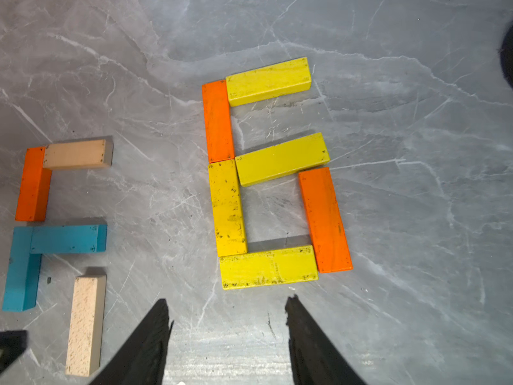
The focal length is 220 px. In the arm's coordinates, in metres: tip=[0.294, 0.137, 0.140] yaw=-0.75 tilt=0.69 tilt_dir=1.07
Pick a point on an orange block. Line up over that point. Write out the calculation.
Orange block: pixel (328, 235)
Where the gripper would land: (253, 270)
Offset right in the image ≈ 0.069 m
Offset up in the image ≈ 0.030 m
Image right, in the arm's axes = (cos(yaw), sin(yaw)) = (cos(-0.75), sin(-0.75)) = (0.732, -0.682)
Image up, in the arm's axes = (-sin(yaw), cos(yaw)) = (0.682, 0.732)
Move = offset right × image right + offset up × image up = 0.069 × (0.732, -0.682) + 0.030 × (0.682, 0.732) = (0.071, -0.025) m
Goal = tip + move = (0.294, 0.137) + (0.071, -0.025) = (0.365, 0.112) m
Distance to move = √(0.071² + (-0.025)²) = 0.075 m
Lined up to begin with (within 0.02 m)? 0.075 ≥ 0.02, so no
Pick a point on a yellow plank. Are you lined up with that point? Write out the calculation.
Yellow plank: pixel (285, 78)
Where the gripper would land: (253, 270)
Offset right in the image ≈ 0.038 m
Offset up in the image ≈ 0.185 m
Image right, in the arm's axes = (cos(yaw), sin(yaw)) = (cos(-0.75), sin(-0.75)) = (0.732, -0.682)
Image up, in the arm's axes = (-sin(yaw), cos(yaw)) = (0.682, 0.732)
Move = offset right × image right + offset up × image up = 0.038 × (0.732, -0.682) + 0.185 × (0.682, 0.732) = (0.154, 0.110) m
Goal = tip + move = (0.294, 0.137) + (0.154, 0.110) = (0.448, 0.247) m
Distance to move = √(0.154² + 0.110²) = 0.189 m
Lined up (within 0.02 m)? 0.189 ≥ 0.02, so no
